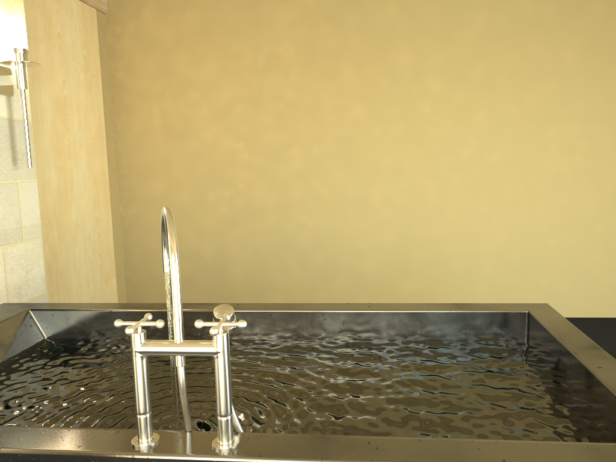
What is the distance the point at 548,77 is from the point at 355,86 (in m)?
1.45

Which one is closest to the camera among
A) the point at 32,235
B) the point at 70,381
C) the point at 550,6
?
the point at 70,381

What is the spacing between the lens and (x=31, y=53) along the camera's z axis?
333 cm

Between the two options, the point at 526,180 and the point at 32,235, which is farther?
the point at 526,180

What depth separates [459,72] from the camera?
160 inches

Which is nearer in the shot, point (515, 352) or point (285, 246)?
point (515, 352)

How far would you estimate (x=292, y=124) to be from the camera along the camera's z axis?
4.25m

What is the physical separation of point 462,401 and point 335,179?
9.68ft

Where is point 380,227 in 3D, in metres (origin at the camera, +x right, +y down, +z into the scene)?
(0.58, 0.03, 4.27)

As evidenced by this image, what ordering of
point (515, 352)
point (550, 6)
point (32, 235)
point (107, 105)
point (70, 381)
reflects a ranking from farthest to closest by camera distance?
point (107, 105) > point (550, 6) > point (32, 235) > point (515, 352) > point (70, 381)

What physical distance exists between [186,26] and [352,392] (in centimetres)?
358

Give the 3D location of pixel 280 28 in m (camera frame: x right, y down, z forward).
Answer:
(-0.21, -1.52, 4.17)

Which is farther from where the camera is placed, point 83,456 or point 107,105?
point 107,105

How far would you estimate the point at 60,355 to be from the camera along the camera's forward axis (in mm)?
1882

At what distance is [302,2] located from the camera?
163 inches

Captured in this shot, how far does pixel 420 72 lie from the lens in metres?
4.09

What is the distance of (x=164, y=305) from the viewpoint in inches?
81.3

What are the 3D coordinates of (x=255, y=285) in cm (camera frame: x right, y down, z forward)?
(-43, 52, 445)

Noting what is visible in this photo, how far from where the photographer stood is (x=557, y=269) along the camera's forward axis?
4.15 m

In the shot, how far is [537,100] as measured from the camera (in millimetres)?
4024

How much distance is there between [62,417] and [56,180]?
252 cm

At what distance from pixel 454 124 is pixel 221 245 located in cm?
210

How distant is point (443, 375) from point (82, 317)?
1.35 m
